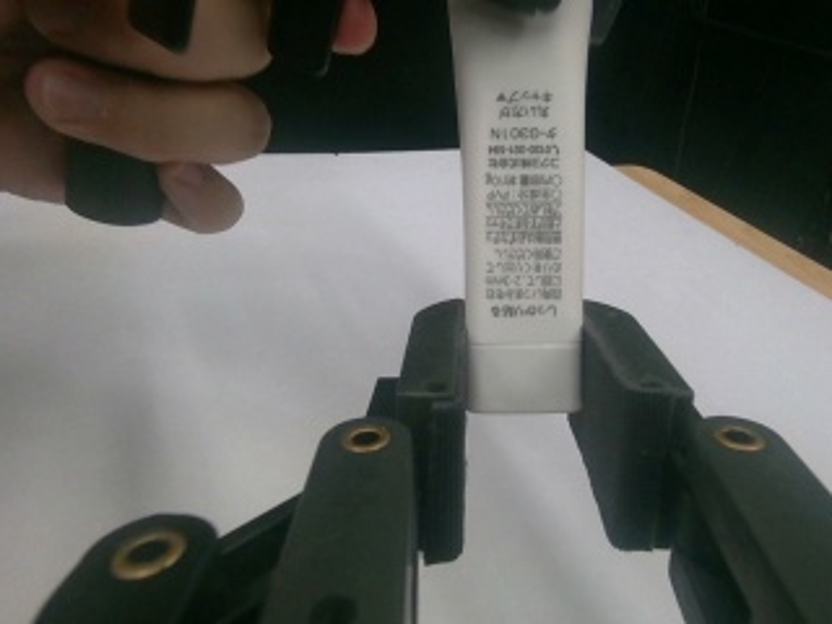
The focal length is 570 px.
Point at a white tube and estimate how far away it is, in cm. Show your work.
Position in the image: (518, 53)
Opposite edges: (466, 206), (581, 206)
Size in the image = 581 - 466 = 115 px
True size ≈ 1.8 cm
Distance = focal length * true size / size in the image = 570 * 1.8 / 115 = 8.9 cm
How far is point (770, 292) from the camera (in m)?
0.372
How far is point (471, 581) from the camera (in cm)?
17.4
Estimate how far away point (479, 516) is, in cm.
19.4
